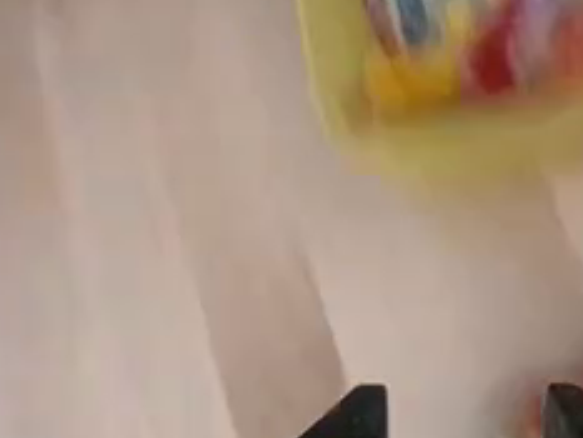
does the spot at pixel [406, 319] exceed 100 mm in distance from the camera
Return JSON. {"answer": true}
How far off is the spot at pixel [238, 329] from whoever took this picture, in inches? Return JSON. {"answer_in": 12.1}
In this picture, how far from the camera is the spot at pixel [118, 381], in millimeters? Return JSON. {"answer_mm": 323}
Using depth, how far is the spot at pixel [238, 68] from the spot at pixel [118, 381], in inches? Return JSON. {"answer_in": 5.3}
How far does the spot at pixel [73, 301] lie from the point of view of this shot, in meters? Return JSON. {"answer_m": 0.340}
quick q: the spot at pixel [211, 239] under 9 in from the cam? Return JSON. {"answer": false}
